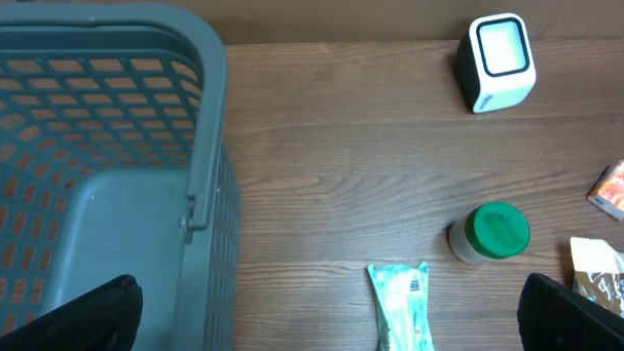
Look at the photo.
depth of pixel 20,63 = 309 millimetres
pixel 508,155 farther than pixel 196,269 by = 294 millimetres
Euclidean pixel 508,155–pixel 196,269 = 485 millimetres
